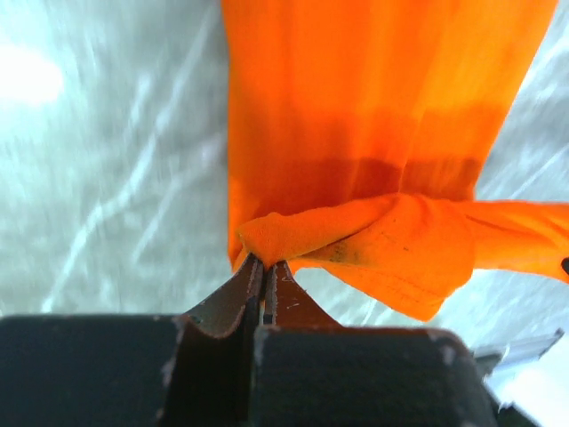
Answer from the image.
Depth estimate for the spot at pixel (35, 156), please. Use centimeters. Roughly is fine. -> 15cm
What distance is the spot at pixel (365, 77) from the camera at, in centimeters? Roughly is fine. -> 18cm
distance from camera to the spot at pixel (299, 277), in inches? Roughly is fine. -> 10in
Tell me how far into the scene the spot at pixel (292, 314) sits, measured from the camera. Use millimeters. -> 81mm
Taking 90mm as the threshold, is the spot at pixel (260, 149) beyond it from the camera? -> Yes
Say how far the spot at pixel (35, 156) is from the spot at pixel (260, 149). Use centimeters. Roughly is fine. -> 10cm
